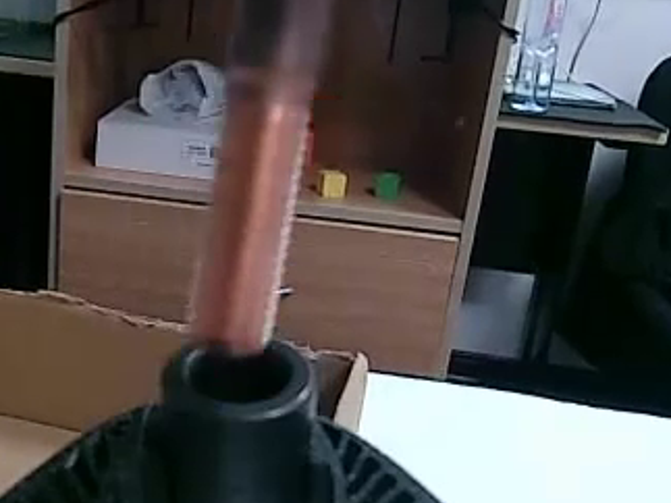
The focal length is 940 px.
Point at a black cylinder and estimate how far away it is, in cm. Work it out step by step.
Position in the image: (235, 414)
Edge pixels: (169, 489), (306, 489)
Span in the image = 306 - 169 = 137 px
Physical span ≈ 1.8 cm
Distance from the camera = focal length × physical span / span in the image = 940 × 1.8 / 137 = 12.4 cm
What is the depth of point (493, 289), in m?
1.509
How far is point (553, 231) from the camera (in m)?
1.426
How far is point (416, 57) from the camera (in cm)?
108.5
